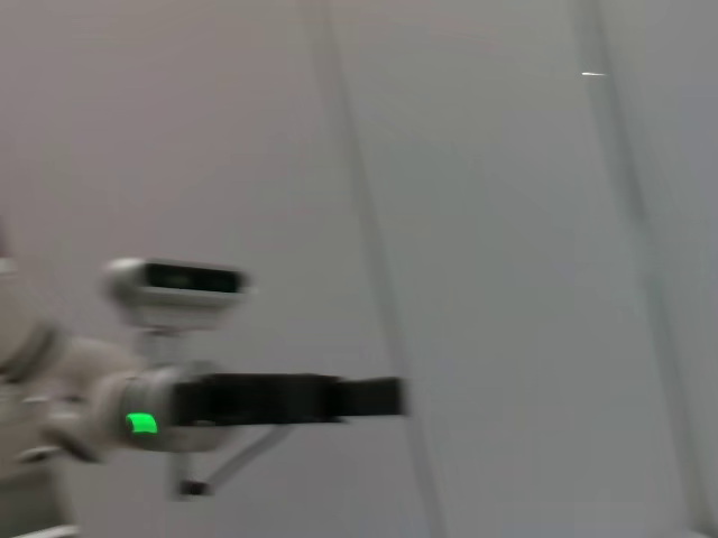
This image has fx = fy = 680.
What is the direct line distance between the surface at (390, 75) and the surface at (97, 49)?
A. 127 cm
B. 37 cm
C. 69 cm
D. 236 cm
Answer: B.
the surface at (475, 372) further than 200 cm from cam
A. No
B. Yes
Answer: A.
From the camera, how far is the surface at (135, 188)?
A. 21 cm
B. 83 cm
C. 164 cm
D. 42 cm
Answer: B.
